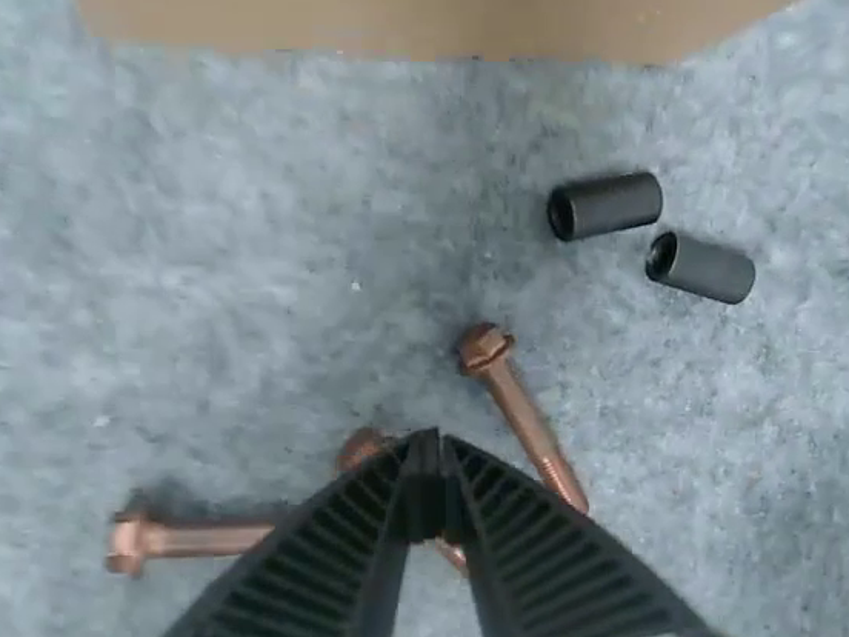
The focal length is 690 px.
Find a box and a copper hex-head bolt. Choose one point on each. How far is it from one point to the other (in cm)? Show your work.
Box: pixel (626, 13), depth ≈ 19.5 cm
Copper hex-head bolt: pixel (486, 346), depth ≈ 21.2 cm
Difference across the image ≈ 10.1 cm
Depth difference = 21.2 - 19.5 = 1.7 cm
Straight-line distance = √(difference across the image² + depth difference²) = √(10.1² + 1.7²) = 10.2 cm
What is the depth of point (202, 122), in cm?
19.8
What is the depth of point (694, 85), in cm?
25.6
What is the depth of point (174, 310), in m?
0.196
